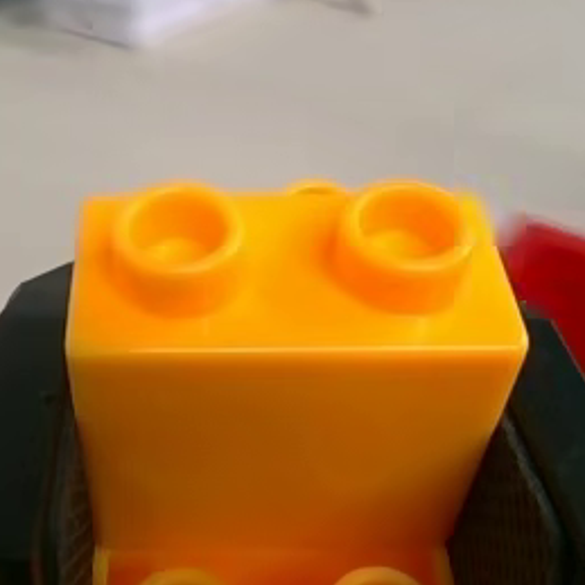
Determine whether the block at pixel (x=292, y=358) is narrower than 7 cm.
yes
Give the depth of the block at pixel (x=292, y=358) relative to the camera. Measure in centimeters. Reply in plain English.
The block at pixel (x=292, y=358) is at a depth of 6.5 cm.
